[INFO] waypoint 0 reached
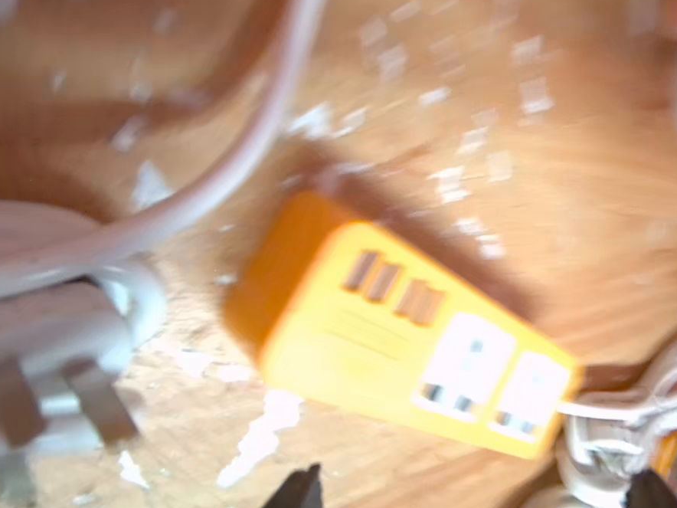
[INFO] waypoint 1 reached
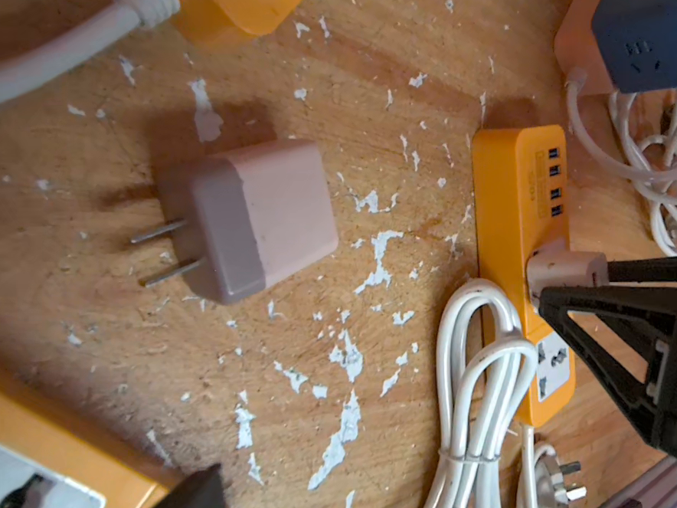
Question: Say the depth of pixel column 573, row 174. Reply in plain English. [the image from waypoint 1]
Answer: I'd estimate 34.1 cm.

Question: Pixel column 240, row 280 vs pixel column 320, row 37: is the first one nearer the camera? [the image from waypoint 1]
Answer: Yes.

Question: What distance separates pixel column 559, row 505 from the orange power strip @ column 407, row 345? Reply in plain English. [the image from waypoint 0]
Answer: I'd say 18.9 cm.

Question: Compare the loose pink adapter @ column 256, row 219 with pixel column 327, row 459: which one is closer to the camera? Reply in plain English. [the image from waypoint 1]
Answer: Going with the loose pink adapter @ column 256, row 219.

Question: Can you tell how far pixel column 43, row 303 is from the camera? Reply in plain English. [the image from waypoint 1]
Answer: Approximately 16.7 cm.

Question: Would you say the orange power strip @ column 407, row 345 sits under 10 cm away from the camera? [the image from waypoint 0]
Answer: No.

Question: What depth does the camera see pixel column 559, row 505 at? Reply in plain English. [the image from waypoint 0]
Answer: Approximately 28.8 cm.

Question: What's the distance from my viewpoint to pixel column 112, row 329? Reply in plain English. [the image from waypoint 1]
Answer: It's 17.9 cm away.

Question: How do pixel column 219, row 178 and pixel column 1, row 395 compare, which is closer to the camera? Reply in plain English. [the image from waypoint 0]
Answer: Pixel column 1, row 395.

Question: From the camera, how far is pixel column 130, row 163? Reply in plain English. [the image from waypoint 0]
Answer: 14.6 cm, roughly.

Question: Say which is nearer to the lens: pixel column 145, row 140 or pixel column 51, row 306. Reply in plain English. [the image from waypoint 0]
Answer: Going with pixel column 51, row 306.

